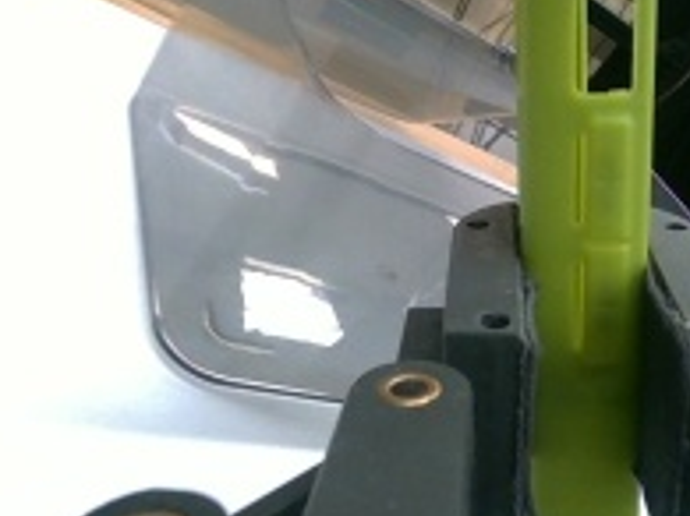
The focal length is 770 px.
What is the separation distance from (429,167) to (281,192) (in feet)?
0.38

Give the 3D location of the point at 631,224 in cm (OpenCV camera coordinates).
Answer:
(3.4, -0.4, 8.6)

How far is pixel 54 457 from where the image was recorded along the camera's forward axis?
202mm

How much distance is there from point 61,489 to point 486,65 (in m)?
0.28

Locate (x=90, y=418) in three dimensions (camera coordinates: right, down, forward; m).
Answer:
(-0.064, 0.041, 0.216)

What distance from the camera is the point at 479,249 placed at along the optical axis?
3.75 inches

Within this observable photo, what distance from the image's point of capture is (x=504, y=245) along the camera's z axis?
9.6 cm

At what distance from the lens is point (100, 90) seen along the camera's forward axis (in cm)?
34.0

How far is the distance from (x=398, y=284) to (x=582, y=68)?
0.885 feet

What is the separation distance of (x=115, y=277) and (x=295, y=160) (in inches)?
5.78

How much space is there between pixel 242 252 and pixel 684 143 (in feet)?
4.66

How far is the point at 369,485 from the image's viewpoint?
2.44 inches

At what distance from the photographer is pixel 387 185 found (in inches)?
16.86

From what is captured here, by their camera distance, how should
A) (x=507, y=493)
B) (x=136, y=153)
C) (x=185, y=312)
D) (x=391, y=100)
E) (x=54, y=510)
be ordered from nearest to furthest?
(x=507, y=493), (x=54, y=510), (x=185, y=312), (x=136, y=153), (x=391, y=100)

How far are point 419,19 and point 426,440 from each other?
32.6cm

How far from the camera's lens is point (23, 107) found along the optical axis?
30.2 cm

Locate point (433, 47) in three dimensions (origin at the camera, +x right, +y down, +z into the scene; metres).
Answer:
(0.044, -0.105, 0.376)

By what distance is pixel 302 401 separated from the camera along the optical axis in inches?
10.29

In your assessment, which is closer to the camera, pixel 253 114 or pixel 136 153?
pixel 136 153

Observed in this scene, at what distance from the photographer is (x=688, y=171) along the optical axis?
1540 millimetres

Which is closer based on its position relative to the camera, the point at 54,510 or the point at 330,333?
the point at 54,510

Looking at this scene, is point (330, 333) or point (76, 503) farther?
point (330, 333)

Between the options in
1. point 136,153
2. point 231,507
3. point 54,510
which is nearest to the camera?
point 54,510
